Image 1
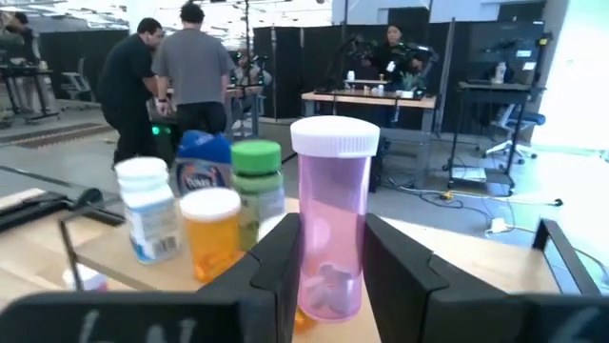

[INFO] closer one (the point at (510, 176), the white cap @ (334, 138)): white cap @ (334, 138)
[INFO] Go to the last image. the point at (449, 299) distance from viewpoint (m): 0.06
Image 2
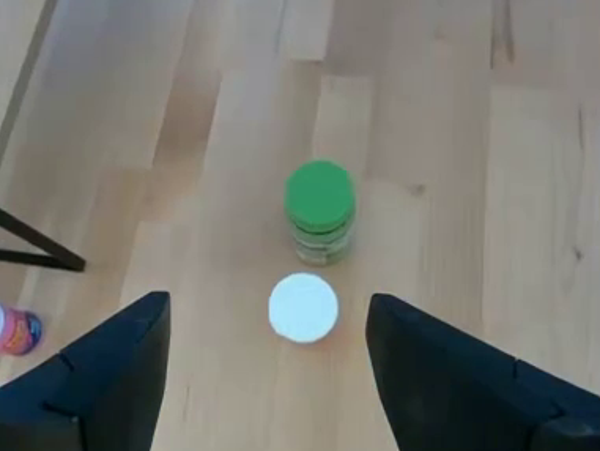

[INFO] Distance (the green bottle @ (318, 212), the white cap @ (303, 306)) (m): 0.07
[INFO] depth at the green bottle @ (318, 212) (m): 0.33
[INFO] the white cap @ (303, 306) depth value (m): 0.35
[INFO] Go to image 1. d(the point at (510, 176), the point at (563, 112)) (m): 1.34
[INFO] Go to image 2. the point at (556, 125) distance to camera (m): 0.44
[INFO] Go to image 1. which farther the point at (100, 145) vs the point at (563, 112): point at (100, 145)
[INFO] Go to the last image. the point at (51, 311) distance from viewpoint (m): 0.41
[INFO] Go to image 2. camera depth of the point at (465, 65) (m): 0.46
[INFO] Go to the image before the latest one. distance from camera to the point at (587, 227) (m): 2.14
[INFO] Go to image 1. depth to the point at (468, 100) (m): 2.77
